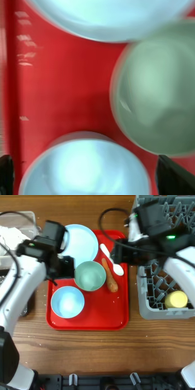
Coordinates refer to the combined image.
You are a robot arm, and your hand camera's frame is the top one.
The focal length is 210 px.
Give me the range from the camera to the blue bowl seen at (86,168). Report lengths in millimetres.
It's 229 mm away.

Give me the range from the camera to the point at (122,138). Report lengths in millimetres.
It's 231 mm away.

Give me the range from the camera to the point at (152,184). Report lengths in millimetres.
It's 251 mm away.

